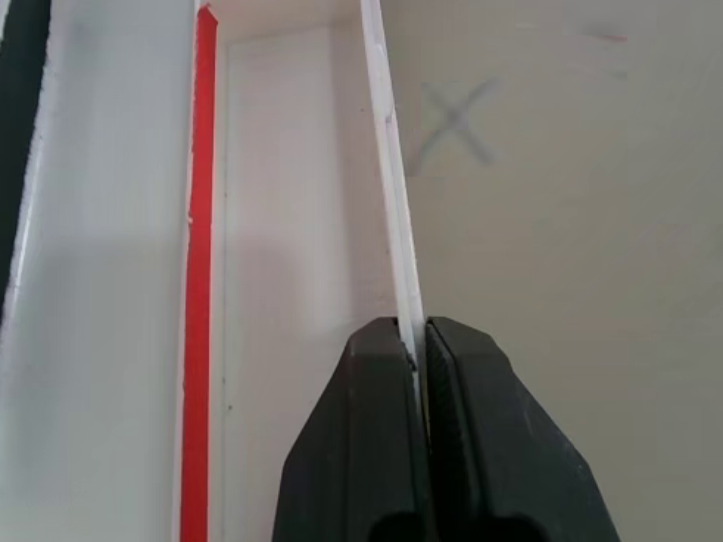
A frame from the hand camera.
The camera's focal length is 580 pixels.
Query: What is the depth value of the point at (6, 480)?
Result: Its depth is about 10.8 cm.
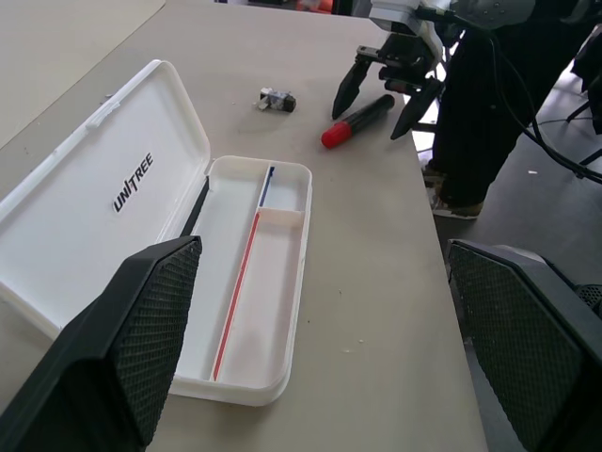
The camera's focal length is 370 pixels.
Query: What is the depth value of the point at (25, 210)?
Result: Its depth is about 16.3 cm.
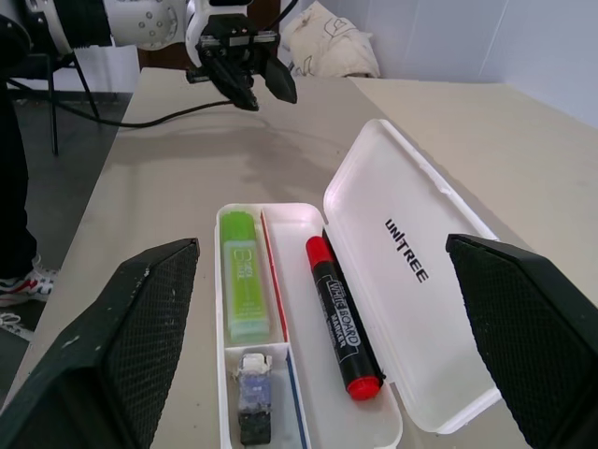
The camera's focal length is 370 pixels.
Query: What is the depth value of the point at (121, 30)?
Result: Its depth is about 33.3 cm.
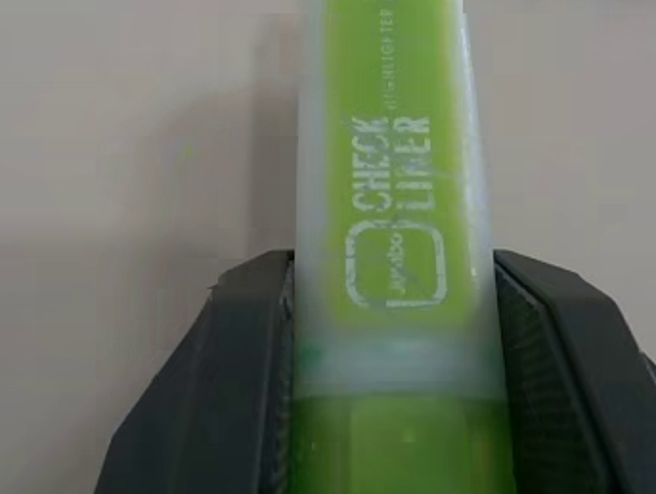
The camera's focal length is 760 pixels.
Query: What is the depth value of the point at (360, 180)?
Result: Its depth is about 9.2 cm.
